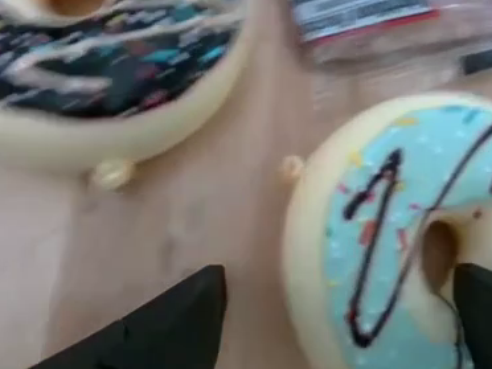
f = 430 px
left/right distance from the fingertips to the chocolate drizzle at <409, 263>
14 mm to the right
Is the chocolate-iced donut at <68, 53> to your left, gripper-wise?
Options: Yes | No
Yes
